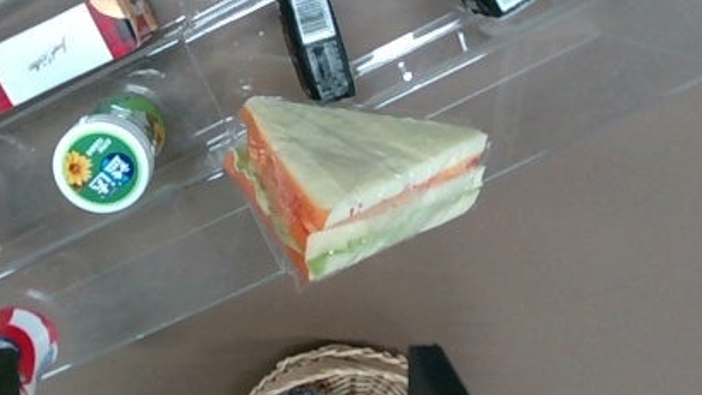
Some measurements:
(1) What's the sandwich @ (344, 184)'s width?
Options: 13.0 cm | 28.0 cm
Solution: 13.0 cm
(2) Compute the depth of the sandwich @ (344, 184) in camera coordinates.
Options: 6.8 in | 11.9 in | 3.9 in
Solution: 11.9 in
